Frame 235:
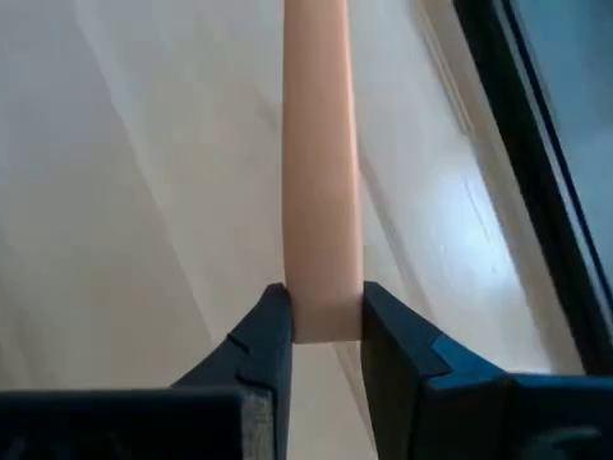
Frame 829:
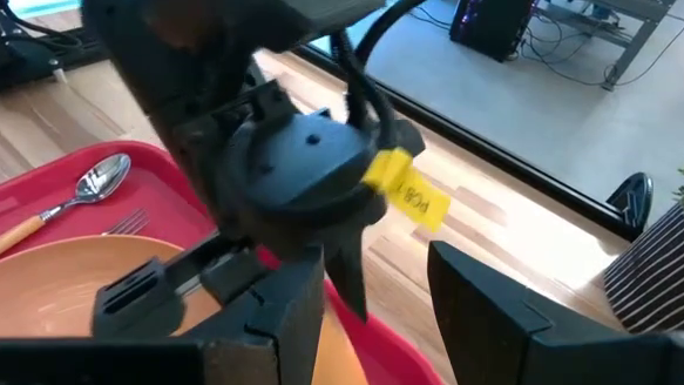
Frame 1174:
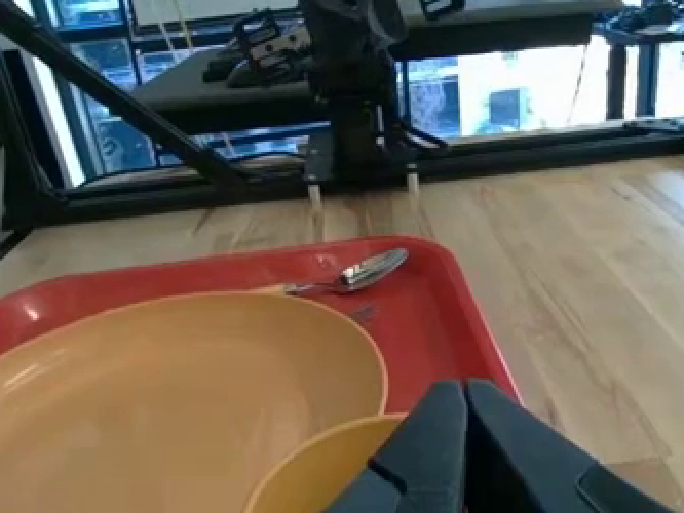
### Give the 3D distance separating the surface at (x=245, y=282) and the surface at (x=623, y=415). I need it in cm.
Approximately 31.4 cm.

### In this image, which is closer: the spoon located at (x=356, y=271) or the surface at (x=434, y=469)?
It looks like the surface at (x=434, y=469) is nearer.

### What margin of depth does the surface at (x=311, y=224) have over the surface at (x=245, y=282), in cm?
The surface at (x=311, y=224) is farther by 13.1 cm.

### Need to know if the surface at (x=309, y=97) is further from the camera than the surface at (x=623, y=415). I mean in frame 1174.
yep

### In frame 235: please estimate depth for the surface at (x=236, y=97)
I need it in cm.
The camera is 15.4 cm from the surface at (x=236, y=97).

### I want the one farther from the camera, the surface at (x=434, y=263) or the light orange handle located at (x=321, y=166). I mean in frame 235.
The farther one is the surface at (x=434, y=263).

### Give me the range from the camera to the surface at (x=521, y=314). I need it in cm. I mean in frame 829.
Approximately 6.5 cm.

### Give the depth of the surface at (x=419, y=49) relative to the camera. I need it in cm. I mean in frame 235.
About 19.6 cm from the camera.

